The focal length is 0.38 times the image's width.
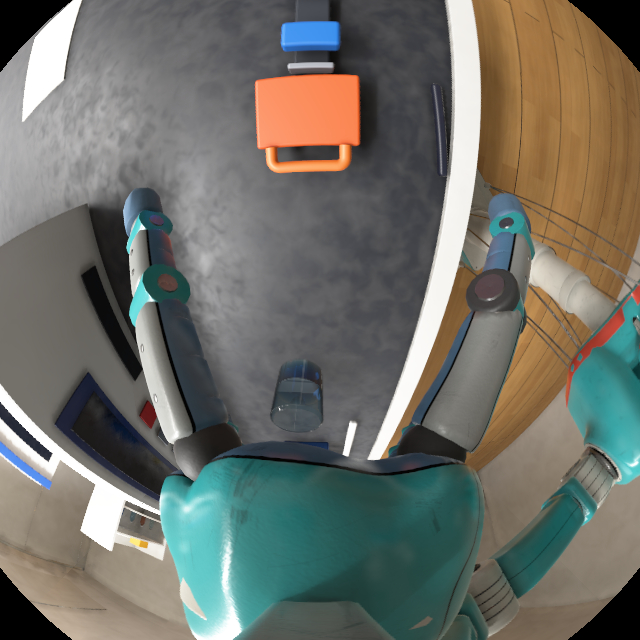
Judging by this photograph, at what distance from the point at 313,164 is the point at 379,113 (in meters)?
0.14

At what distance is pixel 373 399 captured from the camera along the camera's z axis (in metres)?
0.64

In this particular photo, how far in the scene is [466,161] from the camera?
0.931ft

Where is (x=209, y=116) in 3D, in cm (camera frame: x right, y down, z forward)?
(-17.2, -31.7, 25.9)

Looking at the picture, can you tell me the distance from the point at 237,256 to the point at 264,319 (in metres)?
0.14

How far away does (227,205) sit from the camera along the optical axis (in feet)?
1.15

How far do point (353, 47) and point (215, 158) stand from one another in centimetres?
28.2

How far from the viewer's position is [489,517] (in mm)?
2907

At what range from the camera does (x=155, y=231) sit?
0.198 feet

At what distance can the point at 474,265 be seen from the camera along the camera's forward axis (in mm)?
1026

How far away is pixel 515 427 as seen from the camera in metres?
2.67

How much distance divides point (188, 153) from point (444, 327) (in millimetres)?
1690

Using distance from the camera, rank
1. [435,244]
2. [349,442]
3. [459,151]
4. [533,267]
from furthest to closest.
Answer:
[349,442], [533,267], [435,244], [459,151]

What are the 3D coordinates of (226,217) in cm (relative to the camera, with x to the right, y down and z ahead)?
(-15.6, -17.1, 36.3)

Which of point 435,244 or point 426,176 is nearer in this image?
point 426,176

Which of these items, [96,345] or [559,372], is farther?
[559,372]

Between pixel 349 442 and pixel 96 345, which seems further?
pixel 349 442

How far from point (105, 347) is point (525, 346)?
8.855ft

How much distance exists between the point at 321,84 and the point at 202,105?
192 millimetres

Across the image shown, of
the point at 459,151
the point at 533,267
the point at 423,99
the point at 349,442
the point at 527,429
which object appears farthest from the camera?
the point at 527,429

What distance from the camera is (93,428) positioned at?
332 mm

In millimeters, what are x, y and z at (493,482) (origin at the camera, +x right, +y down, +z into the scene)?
(3477, 3257, 3233)

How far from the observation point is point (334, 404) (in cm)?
65.0
